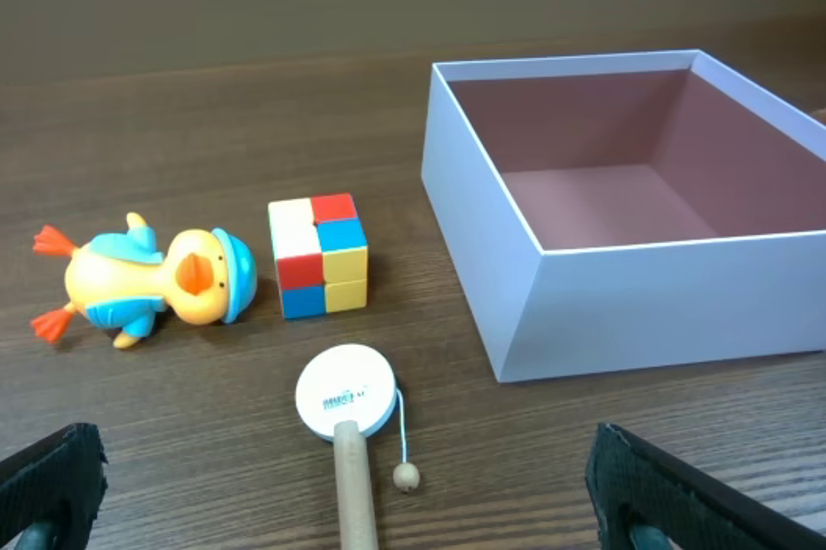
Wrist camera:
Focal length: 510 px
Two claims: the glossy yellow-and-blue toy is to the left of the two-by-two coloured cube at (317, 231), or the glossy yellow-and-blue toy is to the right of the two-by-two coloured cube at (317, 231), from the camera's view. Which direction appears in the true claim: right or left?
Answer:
left
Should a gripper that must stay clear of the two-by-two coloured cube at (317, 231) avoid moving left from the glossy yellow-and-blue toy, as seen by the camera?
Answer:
no
